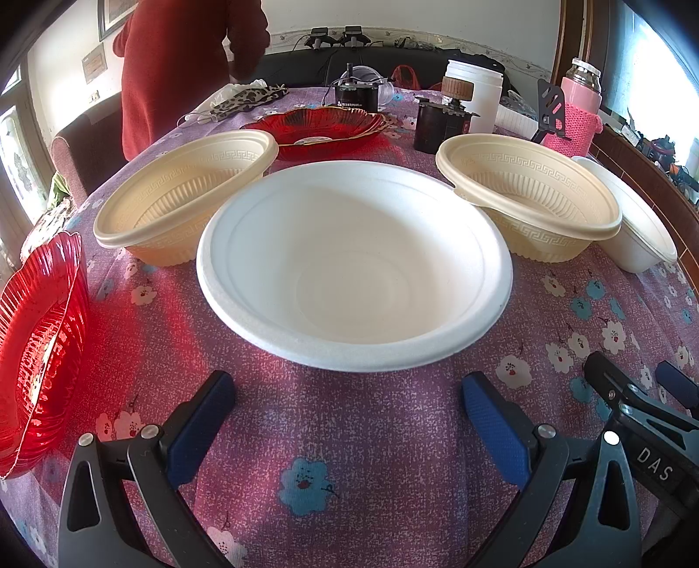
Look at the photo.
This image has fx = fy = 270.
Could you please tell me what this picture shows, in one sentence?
It shows several bowls and red translucent dishes on a table with a floral cloth, with gripper jaws in the foreground.
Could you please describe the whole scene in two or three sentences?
A table covered with a purplish floral cloth holds white and cream bowls, along with shiny red dishes. Dark gripper parts with blue pads reach in from the bottom of the view. Behind the table are a person in red, a dark sofa, and bright windows or doors at the sides.
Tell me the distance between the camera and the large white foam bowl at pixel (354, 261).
138 mm or so.
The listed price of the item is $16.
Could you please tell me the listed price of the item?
$16
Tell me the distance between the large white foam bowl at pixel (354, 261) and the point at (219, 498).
It comes to 126 mm.
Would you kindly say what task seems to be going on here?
Possibly handling or arranging bowls
